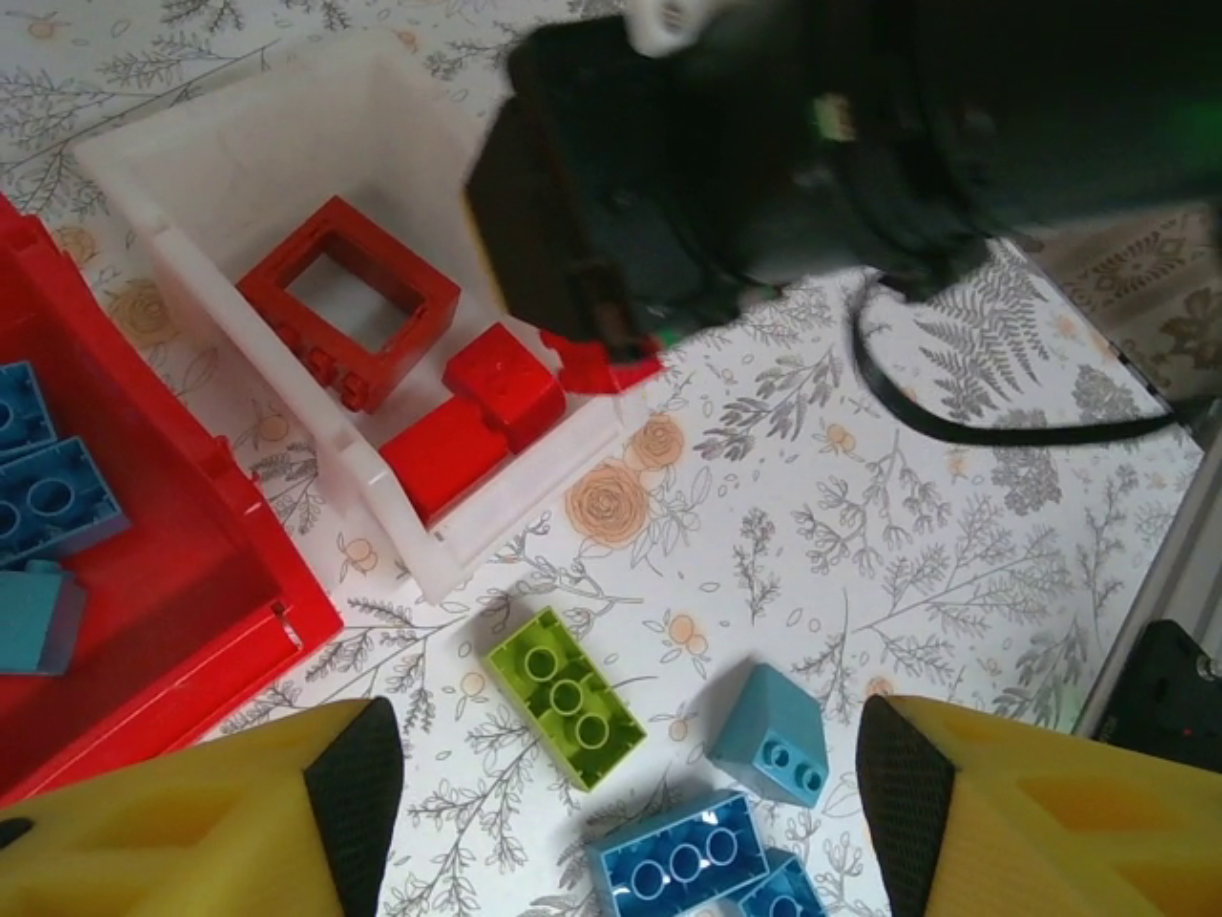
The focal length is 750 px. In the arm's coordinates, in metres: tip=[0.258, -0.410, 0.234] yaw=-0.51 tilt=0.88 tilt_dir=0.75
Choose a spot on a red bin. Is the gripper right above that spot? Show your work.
Red bin: pixel (201, 564)
Spot straight below the gripper: (433, 747)
Error right in the image ≈ -0.090 m
Error up in the image ≈ 0.063 m
Image right, in the arm's axes = (cos(yaw), sin(yaw)) = (cos(-0.51), sin(-0.51)) = (0.873, -0.488)
Image up, in the arm's axes = (-sin(yaw), cos(yaw)) = (0.488, 0.873)
Move = error right × image right + error up × image up = -0.090 × (0.873, -0.488) + 0.063 × (0.488, 0.873) = (-0.048, 0.099) m
Target = tip + move = (0.258, -0.410) + (-0.048, 0.099) = (0.210, -0.311) m
Distance to move = √((-0.048)² + 0.099²) = 0.110 m
Lined up (within 0.02 m)? 0.110 ≥ 0.02, so no
